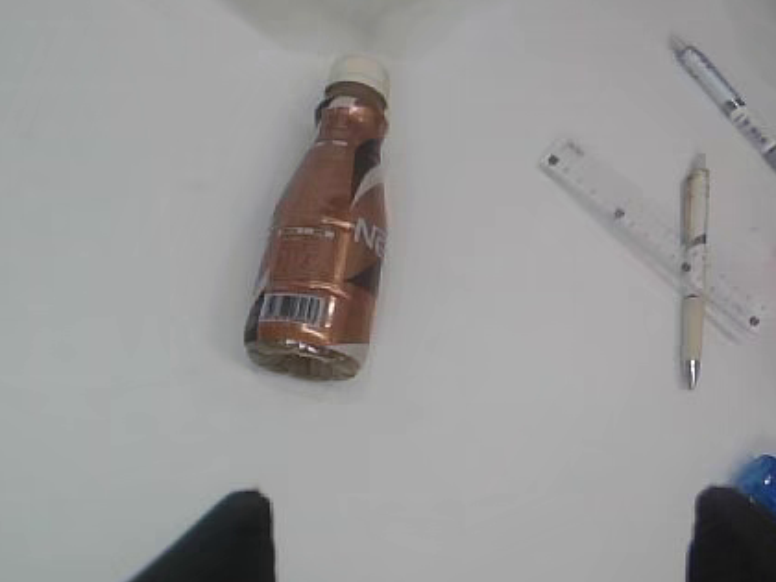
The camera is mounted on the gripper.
Q1. Turning the picture a quarter turn clockwise, is the ruler at (643, 237) then above or below the blue sharpener at (775, 496)?
A1. above

Q2. If the arm adds an item to the right end of the row formed by the blue sharpener at (775, 496) and the ruler at (643, 237), which one does it go next to, the blue sharpener at (775, 496) or the ruler at (643, 237)?
A2. the blue sharpener

